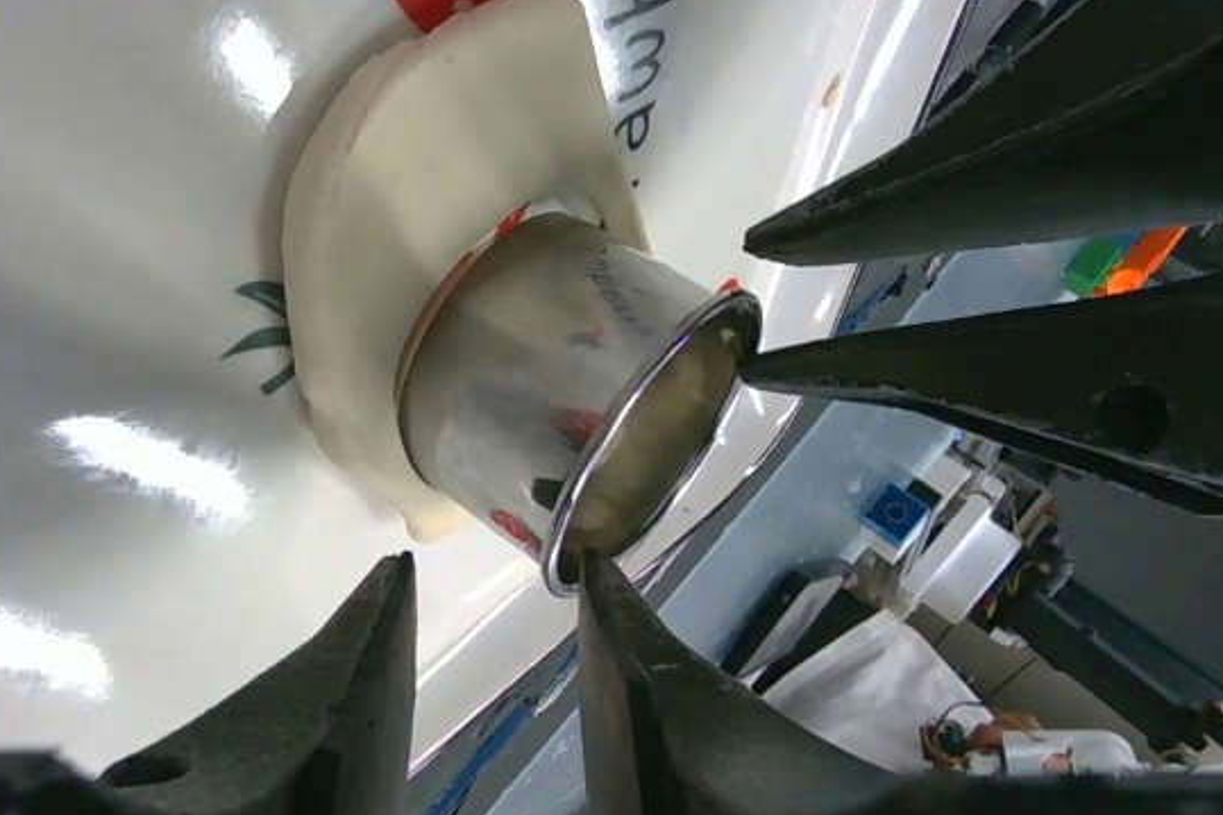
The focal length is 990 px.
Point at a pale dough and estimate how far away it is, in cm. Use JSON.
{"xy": [464, 132], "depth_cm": 13.2}
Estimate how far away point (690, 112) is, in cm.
18.5
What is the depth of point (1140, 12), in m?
0.105
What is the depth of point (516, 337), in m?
0.151
